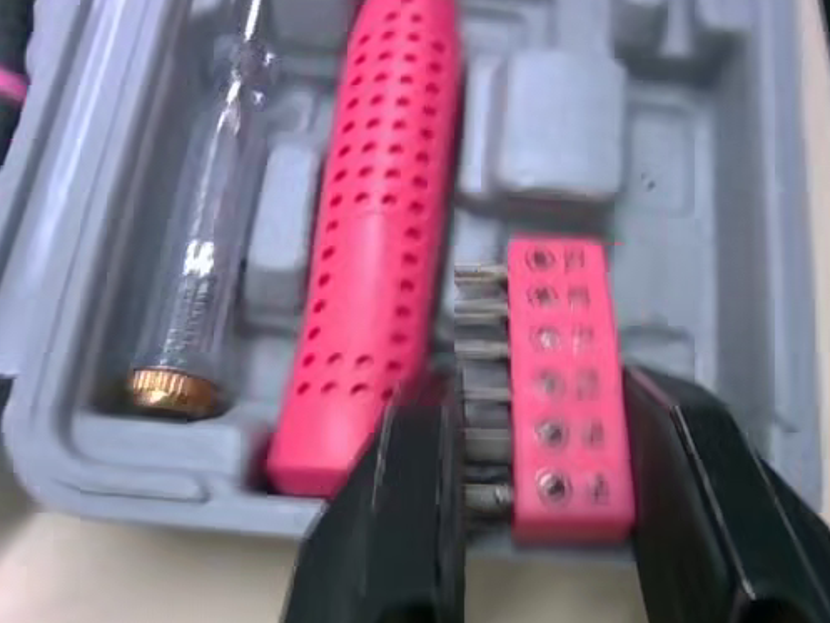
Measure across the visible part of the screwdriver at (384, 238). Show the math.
Physical span ≈ 2.1 cm
Edges: (317, 226), (440, 249)
Span in pixels = √((440 - 317)² + (249 - 226)²) = 125 px
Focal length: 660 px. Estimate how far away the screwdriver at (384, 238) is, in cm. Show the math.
Distance from the camera = focal length · physical span / span in pixels = 660 · 2.1 / 125 = 11.1 cm
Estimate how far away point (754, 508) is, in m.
0.063
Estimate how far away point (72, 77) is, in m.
0.110
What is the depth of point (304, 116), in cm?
12.2
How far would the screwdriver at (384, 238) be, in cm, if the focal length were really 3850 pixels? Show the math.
Distance from the camera = focal length · physical span / span in pixels = 3850 · 2.1 / 125 = 64.7 cm
